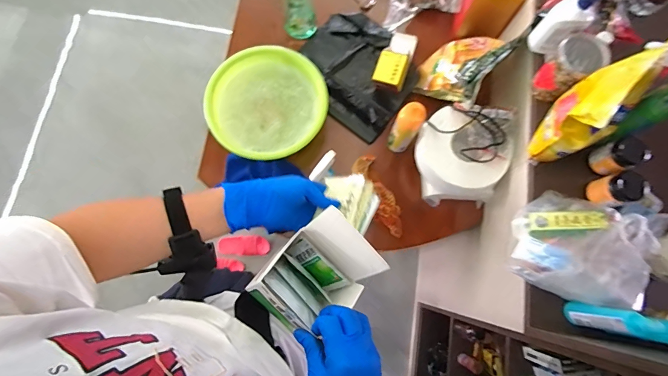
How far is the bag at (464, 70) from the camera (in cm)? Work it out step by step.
Endpoints: (413, 91), (528, 30)
Physical size ≈ 36.6 cm
Size in the image = sqrt((528 - 413)^2 + (91 - 30)^2) = 130 px
Focal length ≈ 370 px
Depth = focal length * physical size / size in the image = 370 * 36.6 / 130 = 104.2 cm
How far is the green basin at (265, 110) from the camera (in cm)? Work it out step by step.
Endpoints: (202, 104), (328, 104)
Physical size ≈ 36.0 cm
Size in the image = 328 - 202 = 126 px
Depth = focal length * physical size / size in the image = 370 * 36.0 / 126 = 105.7 cm
